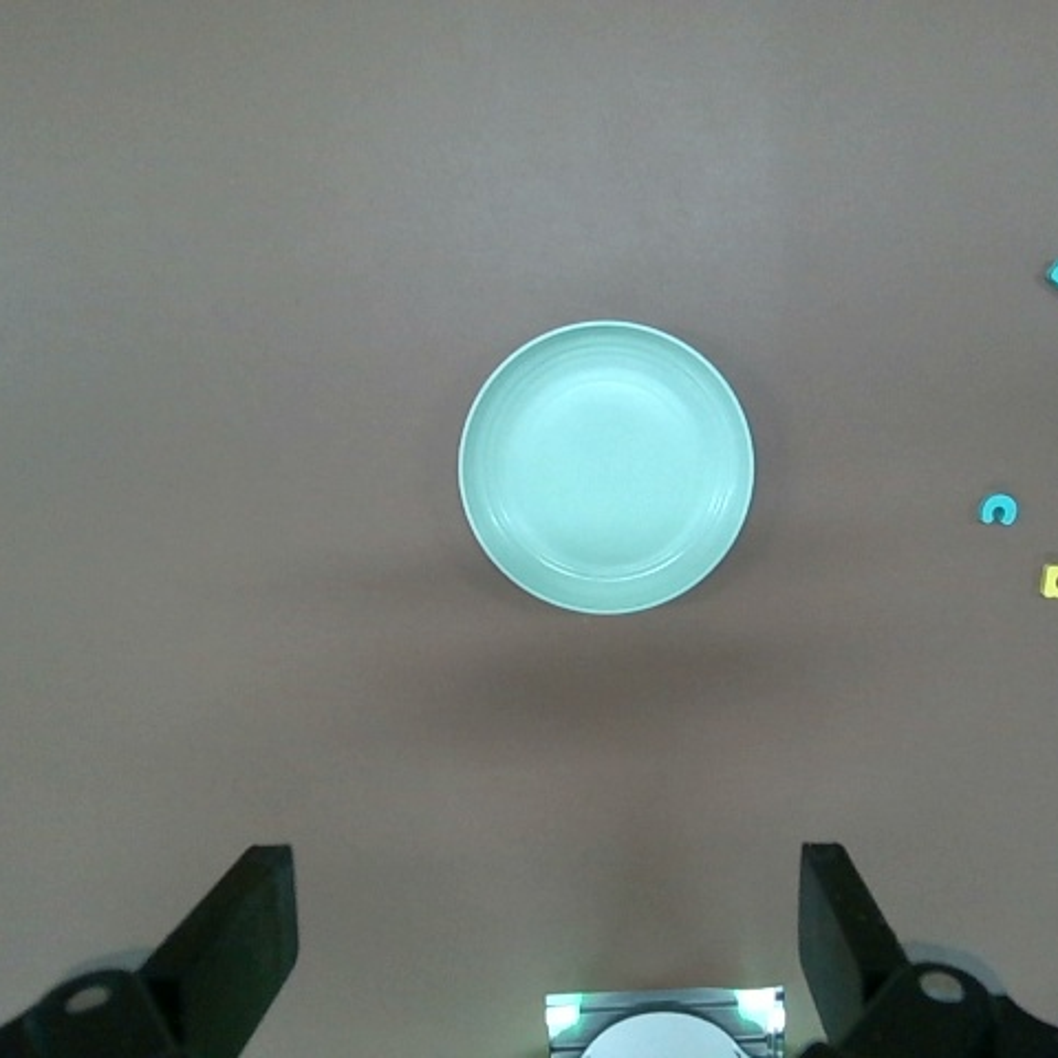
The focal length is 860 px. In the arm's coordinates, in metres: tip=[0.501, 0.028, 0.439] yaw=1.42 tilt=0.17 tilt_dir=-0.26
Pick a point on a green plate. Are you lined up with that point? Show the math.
Green plate: at (607, 468)
Spot straight below the gripper: (599, 468)
Error right in the image ≈ 0.005 m
Error up in the image ≈ 0.000 m
Image right, in the arm's axes = (cos(yaw), sin(yaw)) = (cos(1.42), sin(1.42)) = (0.150, 0.989)
Image up, in the arm's axes = (-sin(yaw), cos(yaw)) = (-0.989, 0.150)
Move = error right · image right + error up · image up = 0.005 · (0.150, 0.989) + 0.000 · (-0.989, 0.150) = (0.001, 0.005) m
Goal = tip + move = (0.501, 0.028) + (0.001, 0.005) = (0.502, 0.033) m
Distance to move = √(0.001² + 0.005²) = 0.005 m
Lined up (within 0.02 m)? 0.005 < 0.02, so yes
